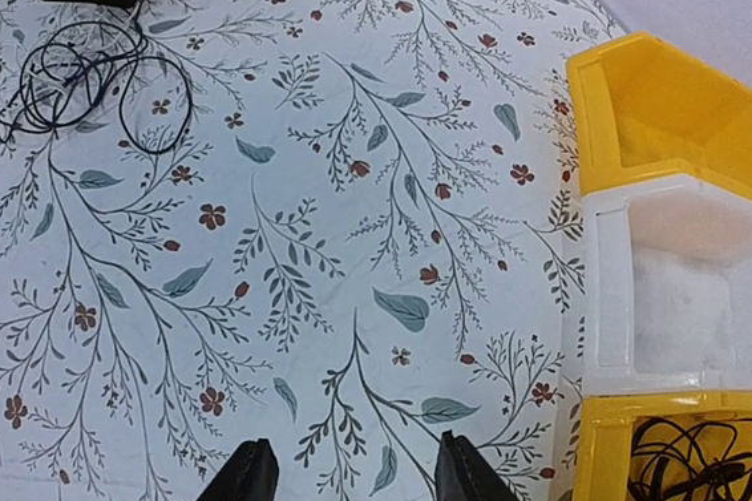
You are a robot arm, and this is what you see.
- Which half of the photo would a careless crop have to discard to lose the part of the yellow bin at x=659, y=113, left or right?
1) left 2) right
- 2
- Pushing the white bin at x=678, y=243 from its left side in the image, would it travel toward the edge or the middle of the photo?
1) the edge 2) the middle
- 1
